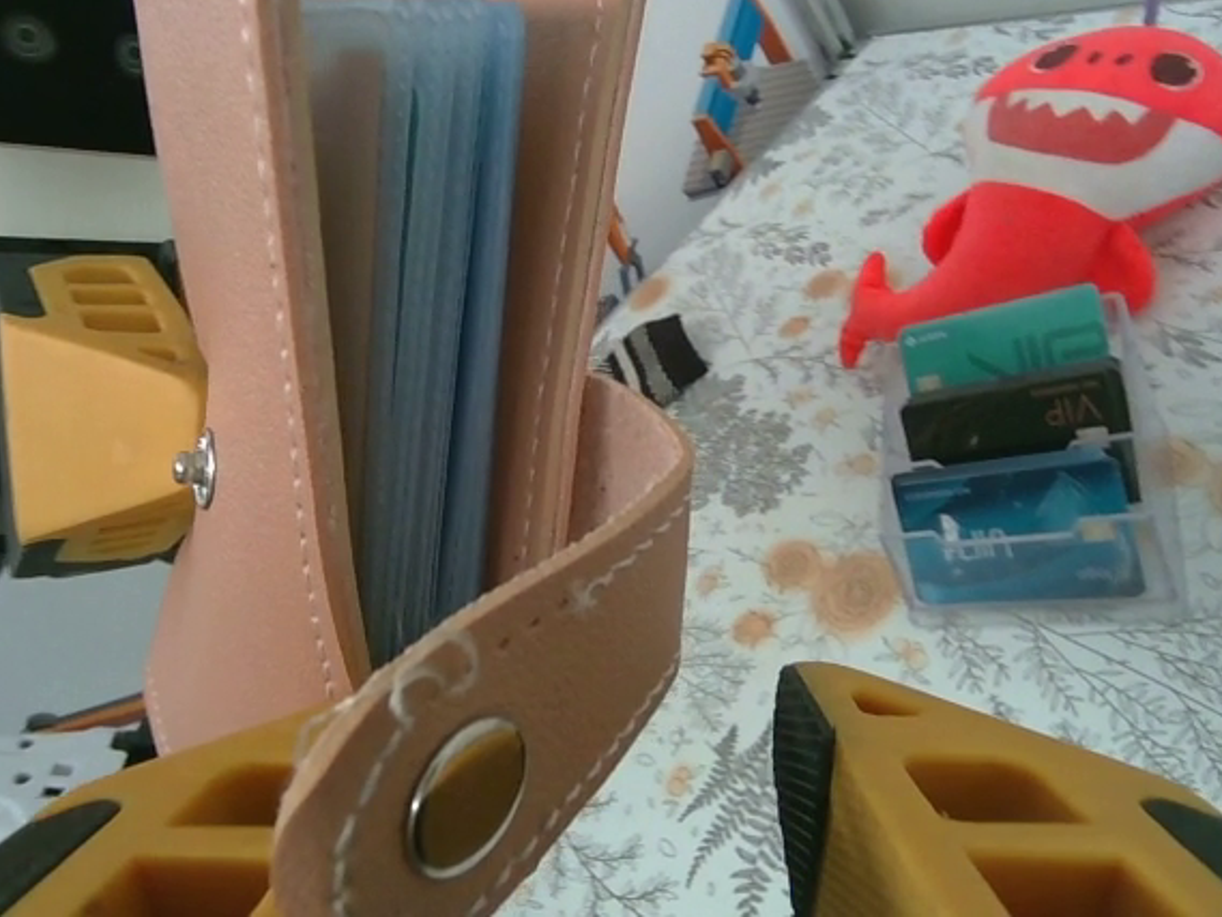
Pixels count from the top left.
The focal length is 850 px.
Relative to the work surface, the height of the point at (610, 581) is 11.3 inches.
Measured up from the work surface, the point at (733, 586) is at 0.0 inches.
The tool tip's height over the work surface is 10.6 inches.
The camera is 13.4 inches above the work surface.
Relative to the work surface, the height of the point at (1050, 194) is 2.6 inches.
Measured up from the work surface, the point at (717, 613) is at 0.0 inches.
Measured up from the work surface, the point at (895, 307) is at 1.6 inches.
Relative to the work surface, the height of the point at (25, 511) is 12.4 inches.
